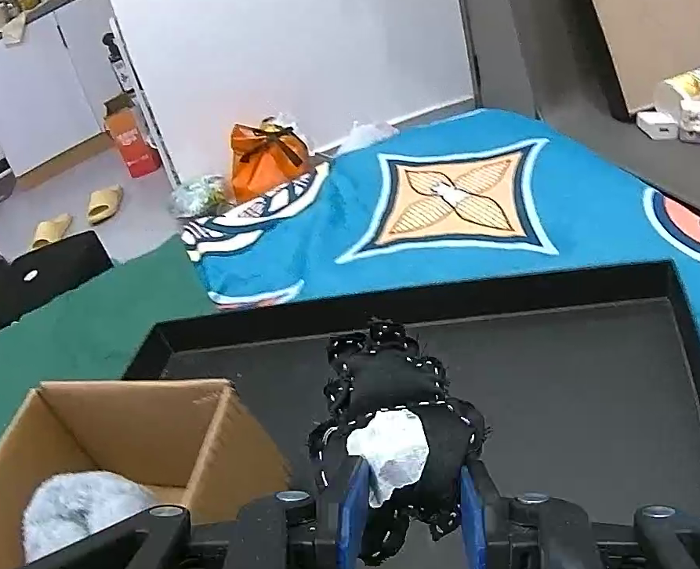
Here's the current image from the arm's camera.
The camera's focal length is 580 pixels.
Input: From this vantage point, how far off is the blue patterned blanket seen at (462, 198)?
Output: The blue patterned blanket seen at (462, 198) sits 0.532 m from the camera.
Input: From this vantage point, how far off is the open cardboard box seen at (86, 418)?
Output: The open cardboard box seen at (86, 418) sits 0.324 m from the camera.
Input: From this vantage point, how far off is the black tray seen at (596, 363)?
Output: The black tray seen at (596, 363) sits 0.338 m from the camera.
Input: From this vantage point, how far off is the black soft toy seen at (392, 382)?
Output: The black soft toy seen at (392, 382) sits 0.152 m from the camera.
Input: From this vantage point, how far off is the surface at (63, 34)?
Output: The surface at (63, 34) sits 2.158 m from the camera.
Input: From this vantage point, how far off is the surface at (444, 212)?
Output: The surface at (444, 212) sits 0.523 m from the camera.
